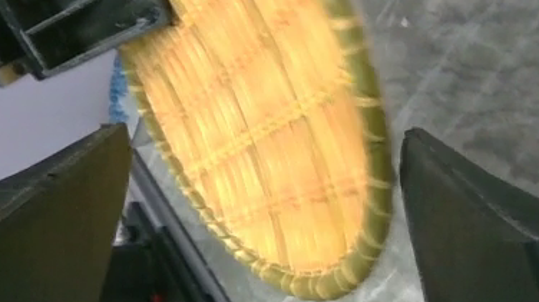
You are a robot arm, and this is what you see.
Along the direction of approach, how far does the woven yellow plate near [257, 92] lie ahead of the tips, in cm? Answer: 4.6 cm.
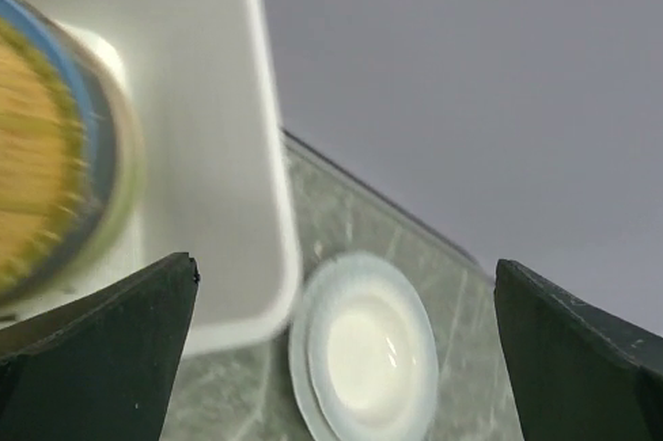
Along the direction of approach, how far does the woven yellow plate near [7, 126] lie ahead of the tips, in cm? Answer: 12.3 cm.
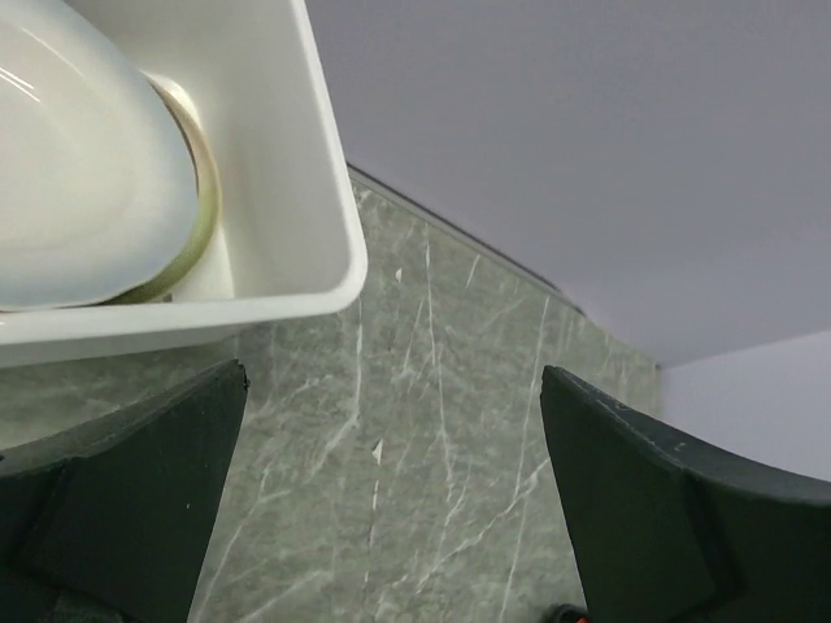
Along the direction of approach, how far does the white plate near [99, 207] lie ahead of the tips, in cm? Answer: 14.2 cm.
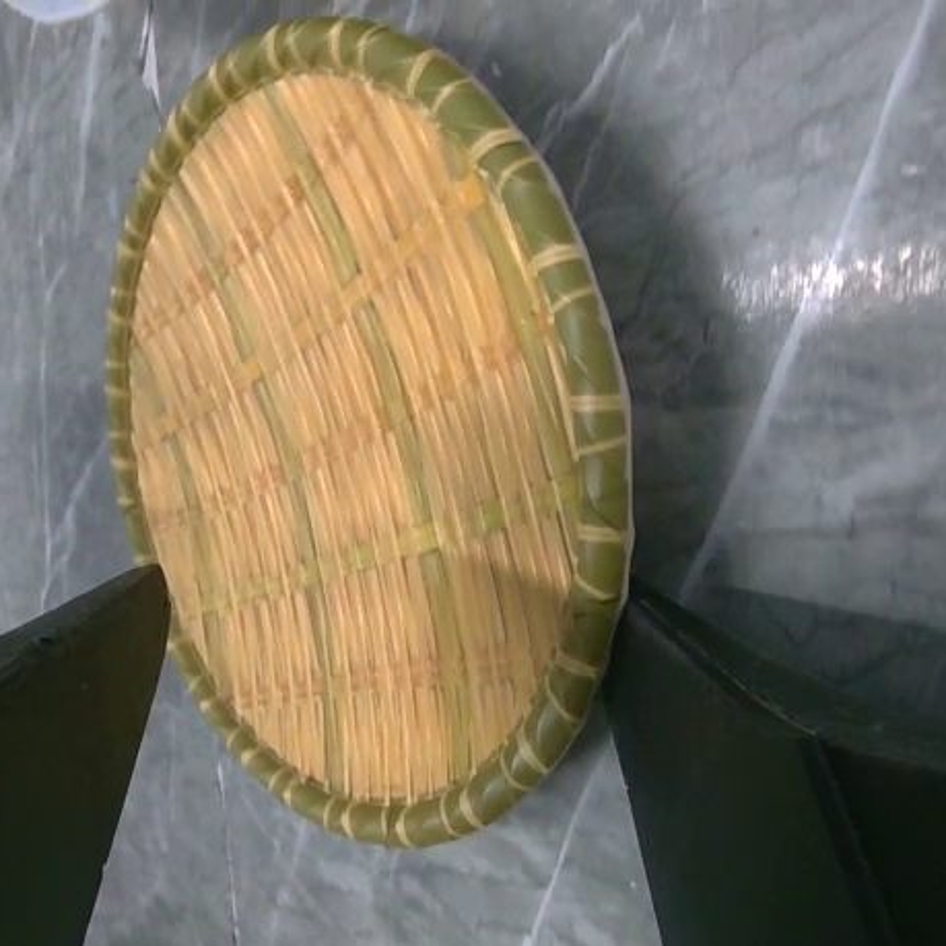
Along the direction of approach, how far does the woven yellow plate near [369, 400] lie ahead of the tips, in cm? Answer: 4.8 cm.
